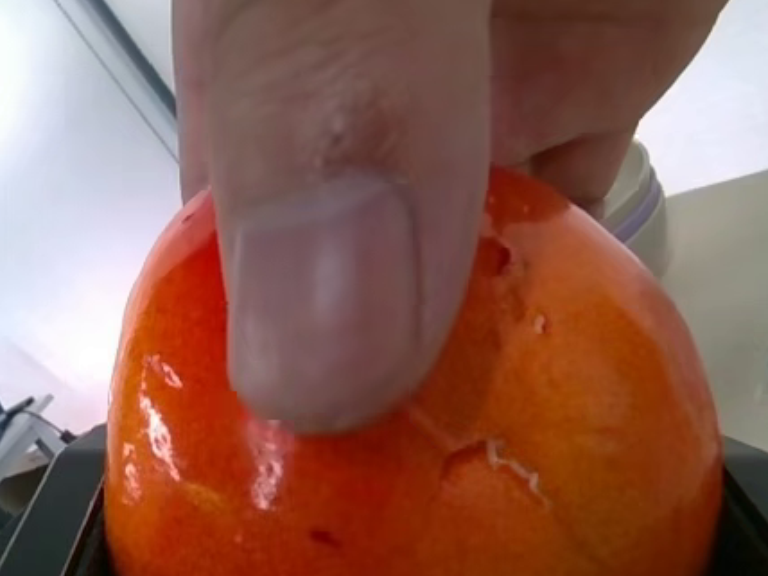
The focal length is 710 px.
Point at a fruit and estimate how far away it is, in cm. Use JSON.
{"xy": [411, 501], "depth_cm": 5.7}
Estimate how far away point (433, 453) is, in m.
0.057
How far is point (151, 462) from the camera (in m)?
0.062
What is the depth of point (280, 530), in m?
0.058
